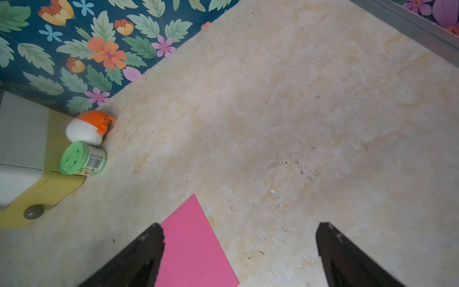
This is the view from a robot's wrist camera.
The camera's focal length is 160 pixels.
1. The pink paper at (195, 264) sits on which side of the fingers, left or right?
Left
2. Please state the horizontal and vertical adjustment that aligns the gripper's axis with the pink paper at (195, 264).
6.7 centimeters to the left, 19.0 centimeters down
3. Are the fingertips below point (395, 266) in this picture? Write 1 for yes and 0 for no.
0
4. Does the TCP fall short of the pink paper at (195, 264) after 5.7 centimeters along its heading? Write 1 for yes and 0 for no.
1
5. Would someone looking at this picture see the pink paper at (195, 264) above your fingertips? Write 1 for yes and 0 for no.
0
